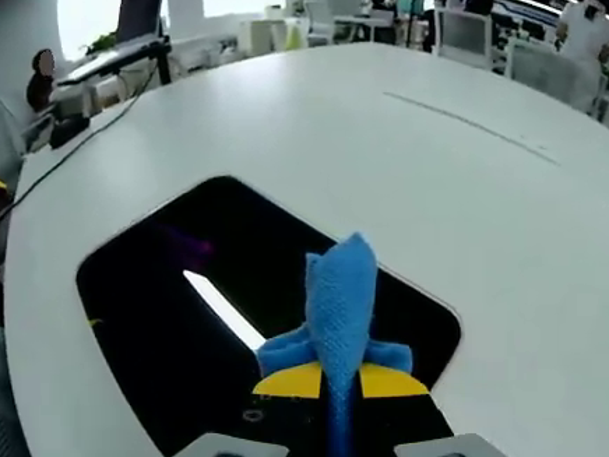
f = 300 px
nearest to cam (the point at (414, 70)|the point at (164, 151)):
The point at (164, 151).
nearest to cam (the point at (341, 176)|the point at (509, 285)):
The point at (509, 285).
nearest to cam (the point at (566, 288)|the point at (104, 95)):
The point at (566, 288).
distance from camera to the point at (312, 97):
16.8 in.
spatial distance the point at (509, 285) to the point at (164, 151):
14.5 in.
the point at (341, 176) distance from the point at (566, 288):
8.3 in.
